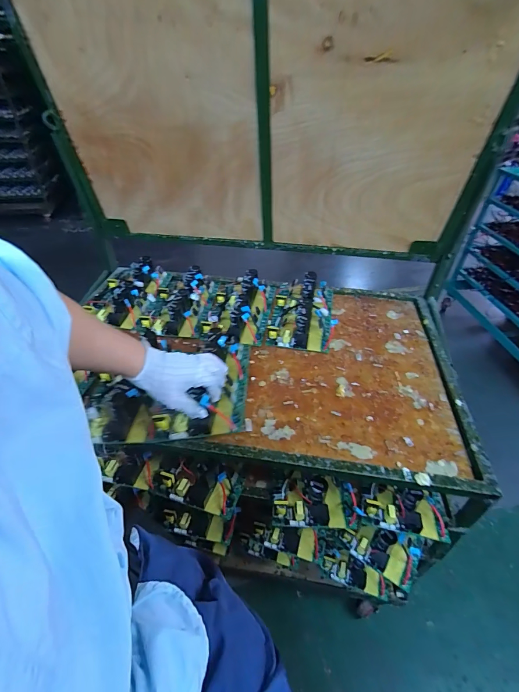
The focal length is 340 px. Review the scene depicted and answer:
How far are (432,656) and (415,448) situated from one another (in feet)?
2.103

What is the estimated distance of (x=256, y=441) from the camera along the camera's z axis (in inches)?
22.07

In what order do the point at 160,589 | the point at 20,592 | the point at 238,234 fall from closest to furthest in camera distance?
the point at 20,592
the point at 160,589
the point at 238,234

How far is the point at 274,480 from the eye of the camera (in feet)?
2.097

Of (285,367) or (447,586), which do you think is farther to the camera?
(447,586)

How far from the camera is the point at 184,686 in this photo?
268mm

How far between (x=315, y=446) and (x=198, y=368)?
0.228 meters

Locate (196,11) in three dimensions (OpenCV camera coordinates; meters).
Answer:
(-0.098, -0.521, 0.530)

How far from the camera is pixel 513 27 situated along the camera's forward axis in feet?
1.624

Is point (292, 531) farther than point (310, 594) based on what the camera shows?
No

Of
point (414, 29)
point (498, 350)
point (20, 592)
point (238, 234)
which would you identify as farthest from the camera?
point (498, 350)

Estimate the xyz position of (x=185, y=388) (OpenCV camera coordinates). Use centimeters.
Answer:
(-10.8, 6.2, 50.1)

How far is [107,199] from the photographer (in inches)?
32.28

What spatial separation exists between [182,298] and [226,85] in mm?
426

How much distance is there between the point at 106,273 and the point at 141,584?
0.835m

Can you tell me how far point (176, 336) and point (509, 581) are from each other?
1.073 metres

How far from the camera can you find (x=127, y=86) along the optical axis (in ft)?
2.058

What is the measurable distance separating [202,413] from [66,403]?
26.8 centimetres

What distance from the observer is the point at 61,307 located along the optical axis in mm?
325

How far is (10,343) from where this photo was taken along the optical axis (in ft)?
0.724

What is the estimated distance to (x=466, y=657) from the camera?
803 millimetres

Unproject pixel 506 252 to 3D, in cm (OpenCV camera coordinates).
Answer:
(113.9, -43.1, 157.0)

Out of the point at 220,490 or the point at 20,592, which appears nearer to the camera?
the point at 20,592
